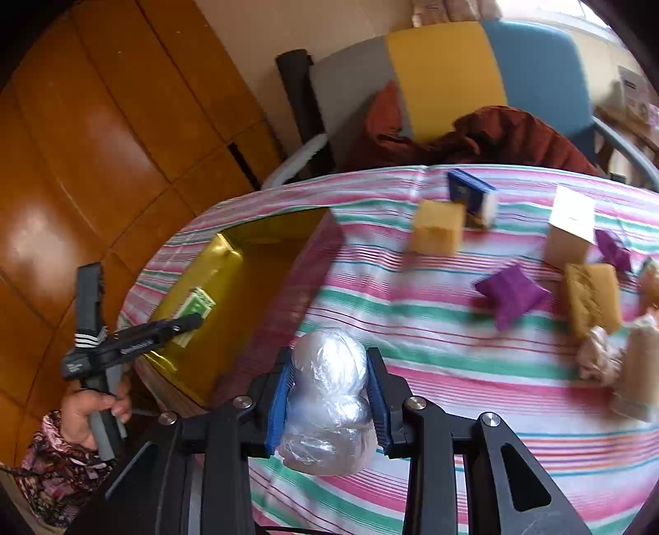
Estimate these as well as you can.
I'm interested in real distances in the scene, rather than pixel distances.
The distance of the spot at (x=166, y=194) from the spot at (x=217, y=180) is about twenty-nine centimetres.
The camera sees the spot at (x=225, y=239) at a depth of forty-eight centimetres.
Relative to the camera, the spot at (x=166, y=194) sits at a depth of eighty-seven centimetres.
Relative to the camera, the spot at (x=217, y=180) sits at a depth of one hundred eight centimetres.
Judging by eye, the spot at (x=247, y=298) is thirty-five centimetres from the camera.
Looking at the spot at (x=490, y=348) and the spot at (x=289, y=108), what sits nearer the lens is the spot at (x=490, y=348).
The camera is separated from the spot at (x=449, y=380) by seventeen centimetres.
